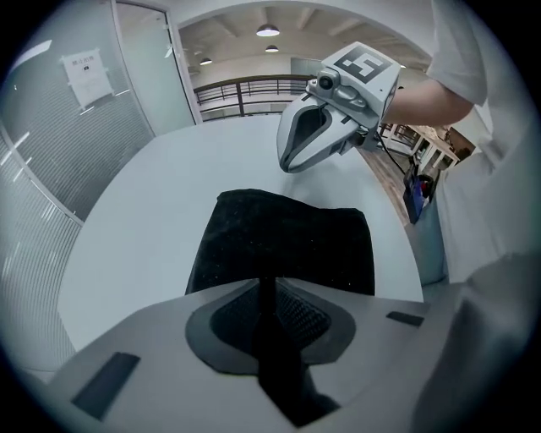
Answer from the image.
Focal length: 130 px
between the surface at [347, 189] and the surface at [316, 146] which is further from camera
Answer: The surface at [347, 189] is more distant.
Which of the two, the surface at [239, 186] or the surface at [354, 139], is further from the camera?
Answer: The surface at [239, 186].
Compute the depth of the surface at [185, 256] in camera coordinates.
Answer: Somewhere near 16.7 cm.
